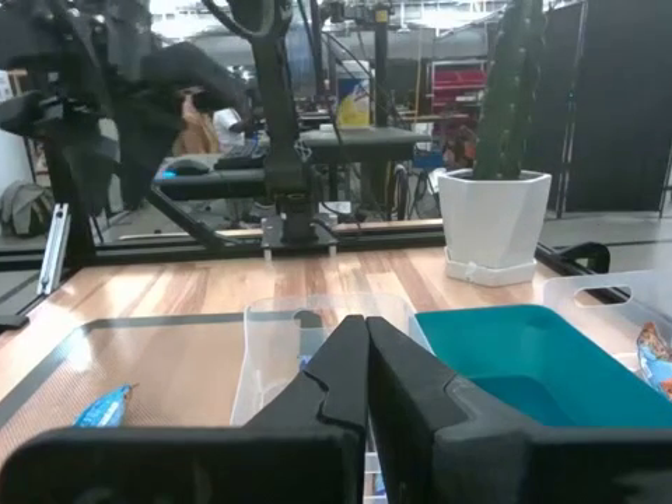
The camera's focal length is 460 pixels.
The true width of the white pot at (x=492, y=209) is five inches.
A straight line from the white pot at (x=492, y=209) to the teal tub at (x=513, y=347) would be nine inches long.
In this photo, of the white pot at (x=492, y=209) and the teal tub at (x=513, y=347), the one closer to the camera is the teal tub.
